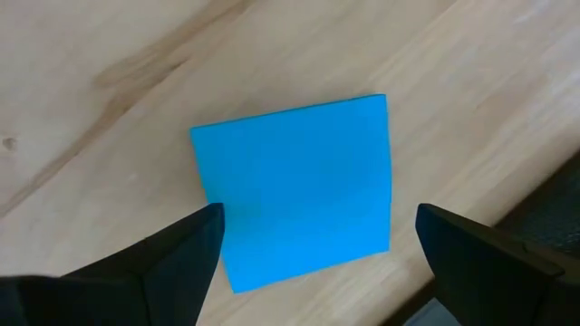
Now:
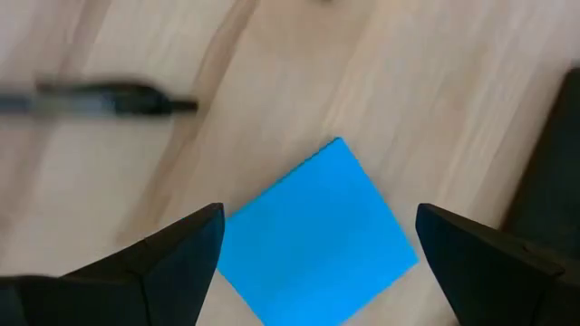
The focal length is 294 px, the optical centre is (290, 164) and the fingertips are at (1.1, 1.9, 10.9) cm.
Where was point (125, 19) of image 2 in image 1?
out of view
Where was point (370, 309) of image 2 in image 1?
[321, 275]
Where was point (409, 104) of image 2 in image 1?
[452, 101]
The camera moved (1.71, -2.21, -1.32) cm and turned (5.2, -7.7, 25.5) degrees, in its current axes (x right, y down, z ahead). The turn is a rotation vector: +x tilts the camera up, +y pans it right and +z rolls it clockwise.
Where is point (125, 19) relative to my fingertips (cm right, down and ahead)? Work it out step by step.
Match in image 1: out of view, so can't triangulate
Estimated depth ≈ 10.8 cm
Right of the camera ≈ -6.2 cm
Down from the camera ≈ -5.4 cm
Offset = (right, down, depth) − fingertips = (-6.2, -5.4, 10.8) − (1.1, 1.9, 10.9) = (-7.3, -7.3, -0.1) cm
Between the fingers? no
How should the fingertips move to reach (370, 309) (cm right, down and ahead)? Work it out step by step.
Match in image 1: (321, 275)
Lens distortion: small
With the camera's turn undone = (321, 275) rotated by (-5.2, 7.7, -25.5) degrees = (417, 275)
Shift in x = 417 − 370 = 47 px
Pixels from centre = 417 − 290 = 127 px
Depth = (focal length × move right − pixels from centre × move ahead) / shift = (294 × 1.71 − 127 × (-1.32)) / 47 = (502.74 − (-167.64)) / 47 = 670.38 / 47 = 14.3 cm
Right of the camera = (x − centre x) × depth / focal length = (370 − 290) × 14.3 / 294 = 3.9 cm
Down from the camera = (y − centre y) × depth / focal length = (309 − 164) × 14.3 / 294 = 7.1 cm
Offset = (right, down, depth) − fingertips = (3.9, 7.1, 14.3) − (1.1, 1.9, 10.9) = (2.8, 5.2, 3.4) cm
Between the fingers? no
